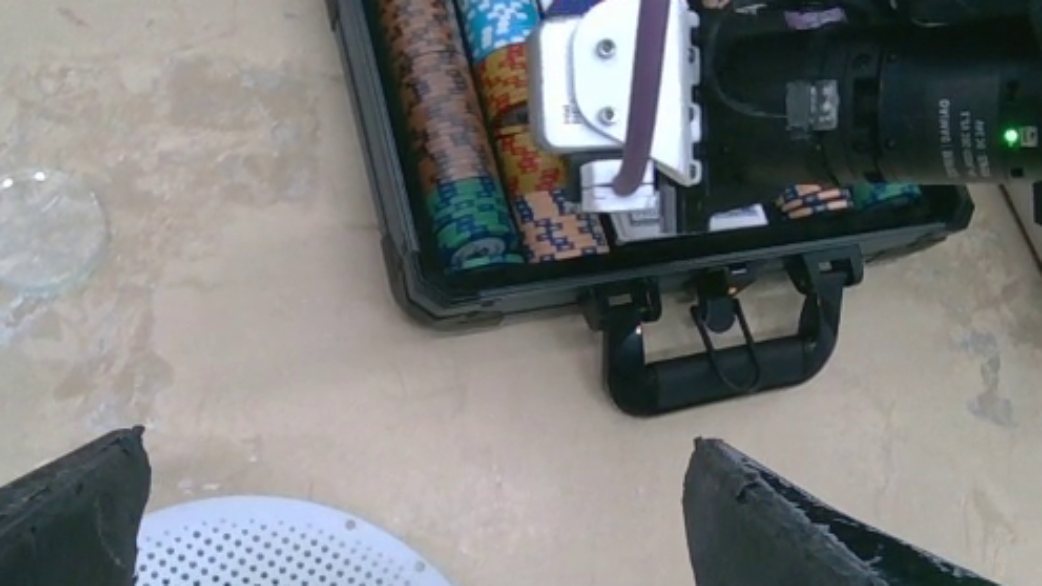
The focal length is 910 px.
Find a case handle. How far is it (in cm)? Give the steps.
Location: (652, 387)
Edges: (724, 278), (749, 393)
Apparent size = sqrt((749 - 724)^2 + (393 - 278)^2) = 118 px
Actual size ≈ 5.9 cm
Depth = focal length * actual size / apparent size = 910 * 5.9 / 118 = 45.5 cm
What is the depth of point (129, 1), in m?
0.45
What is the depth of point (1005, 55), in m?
0.27
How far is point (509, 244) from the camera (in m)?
0.42
